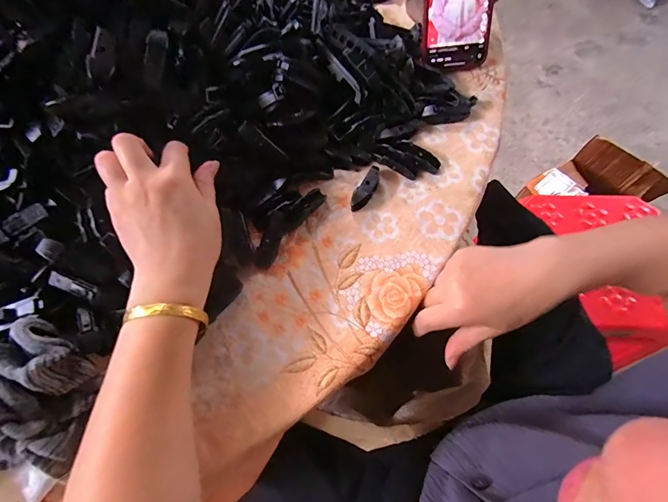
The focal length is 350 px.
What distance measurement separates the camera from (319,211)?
35.2 centimetres

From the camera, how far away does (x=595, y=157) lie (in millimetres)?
1025

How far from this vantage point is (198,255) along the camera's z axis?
261mm

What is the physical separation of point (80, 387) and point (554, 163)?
58.97 inches

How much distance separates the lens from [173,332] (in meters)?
0.241

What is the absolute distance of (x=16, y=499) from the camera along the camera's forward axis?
24.6 centimetres

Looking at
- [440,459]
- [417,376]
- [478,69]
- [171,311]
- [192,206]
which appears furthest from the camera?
[417,376]

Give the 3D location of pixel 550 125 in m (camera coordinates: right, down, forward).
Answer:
(0.827, -0.481, 1.352)

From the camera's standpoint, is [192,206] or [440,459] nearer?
[192,206]

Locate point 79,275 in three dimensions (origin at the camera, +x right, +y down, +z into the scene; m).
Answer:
(-0.203, 0.020, 0.282)

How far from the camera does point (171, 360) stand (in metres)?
0.238

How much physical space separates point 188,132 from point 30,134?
0.115m

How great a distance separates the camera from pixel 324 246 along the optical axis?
336mm

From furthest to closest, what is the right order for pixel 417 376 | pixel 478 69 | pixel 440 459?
pixel 417 376 → pixel 478 69 → pixel 440 459

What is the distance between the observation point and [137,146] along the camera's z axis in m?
0.266

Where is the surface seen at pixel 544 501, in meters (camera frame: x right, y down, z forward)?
(0.144, 0.171, 0.243)

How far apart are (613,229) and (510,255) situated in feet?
0.363

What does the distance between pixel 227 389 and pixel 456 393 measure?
29.9 centimetres

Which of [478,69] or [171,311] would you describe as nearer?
[171,311]

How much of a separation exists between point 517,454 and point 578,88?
1630 millimetres

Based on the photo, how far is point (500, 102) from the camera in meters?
0.409

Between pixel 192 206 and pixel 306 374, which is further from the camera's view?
pixel 306 374

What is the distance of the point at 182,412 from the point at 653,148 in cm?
182.9
